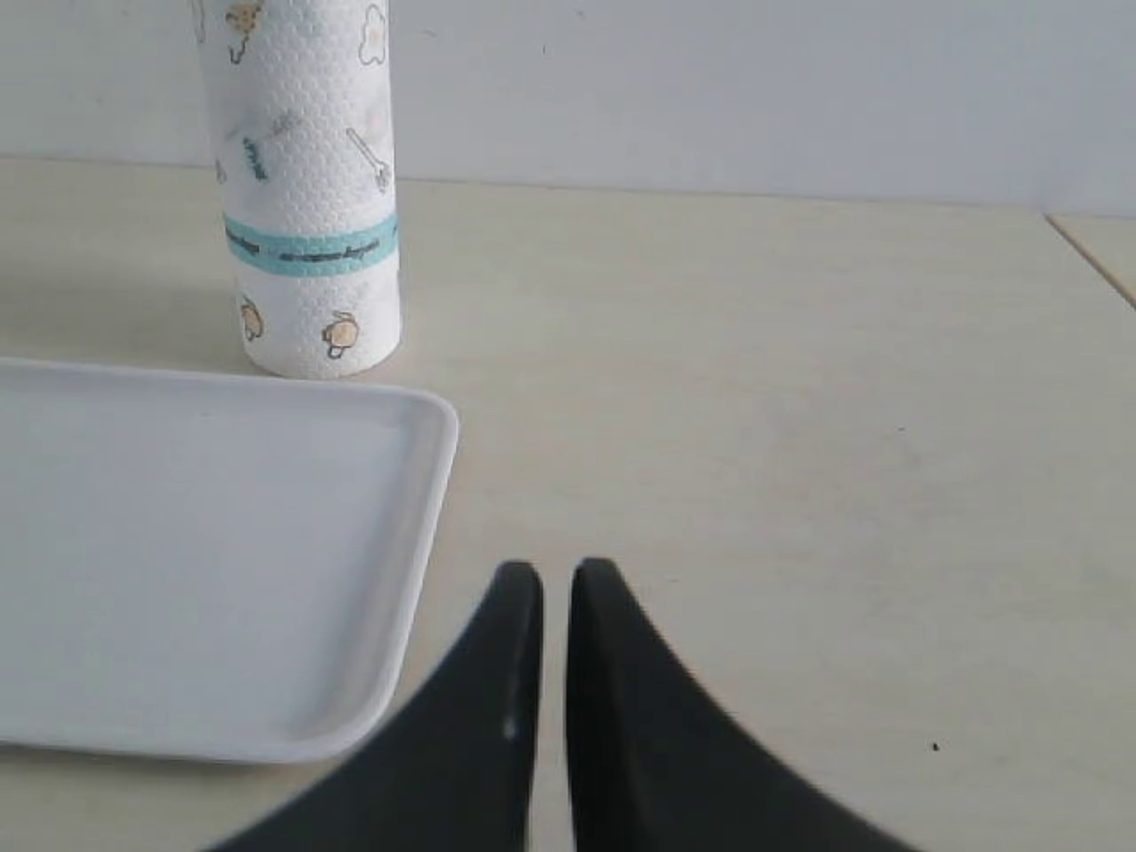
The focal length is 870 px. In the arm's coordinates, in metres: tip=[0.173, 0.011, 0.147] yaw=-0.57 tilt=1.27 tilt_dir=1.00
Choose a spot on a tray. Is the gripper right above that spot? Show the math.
Tray: at (180, 552)
Going straight down, the gripper lands: below the image
Error right in the image ≈ -0.146 m
Error up in the image ≈ 0.162 m
Image right, in the arm's axes = (cos(yaw), sin(yaw)) = (cos(-0.57), sin(-0.57)) = (0.842, -0.540)
Image up, in the arm's axes = (-sin(yaw), cos(yaw)) = (0.540, 0.842)
Move = error right · image right + error up · image up = -0.146 · (0.842, -0.540) + 0.162 · (0.540, 0.842) = (-0.035, 0.215) m
Goal = tip + move = (0.173, 0.011) + (-0.035, 0.215) = (0.138, 0.226) m
Length of the move = √((-0.035)² + 0.215²) = 0.218 m
Lined up (within 0.02 m)? 0.218 ≥ 0.02, so no
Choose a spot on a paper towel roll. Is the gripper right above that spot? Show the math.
Paper towel roll: at (306, 194)
Going straight down, the gripper lands: below the image
Error right in the image ≈ -0.112 m
Error up in the image ≈ 0.290 m
Image right, in the arm's axes = (cos(yaw), sin(yaw)) = (cos(-0.57), sin(-0.57)) = (0.842, -0.540)
Image up, in the arm's axes = (-sin(yaw), cos(yaw)) = (0.540, 0.842)
Move = error right · image right + error up · image up = -0.112 · (0.842, -0.540) + 0.290 · (0.540, 0.842) = (0.062, 0.305) m
Goal = tip + move = (0.173, 0.011) + (0.062, 0.305) = (0.235, 0.316) m
Length of the move = √(0.062² + 0.305²) = 0.311 m
Lined up (within 0.02 m)? 0.311 ≥ 0.02, so no
